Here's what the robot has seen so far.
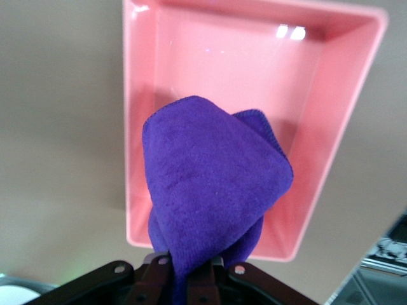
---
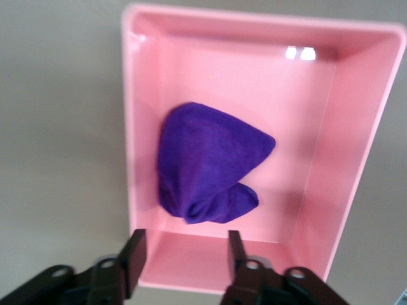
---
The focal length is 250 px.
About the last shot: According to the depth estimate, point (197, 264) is 351 millimetres from the camera.
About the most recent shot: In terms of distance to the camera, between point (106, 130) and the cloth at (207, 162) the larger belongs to point (106, 130).
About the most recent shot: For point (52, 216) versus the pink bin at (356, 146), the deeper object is point (52, 216).
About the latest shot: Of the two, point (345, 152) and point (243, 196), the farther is point (243, 196).
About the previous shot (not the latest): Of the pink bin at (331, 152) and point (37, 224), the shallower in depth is the pink bin at (331, 152).
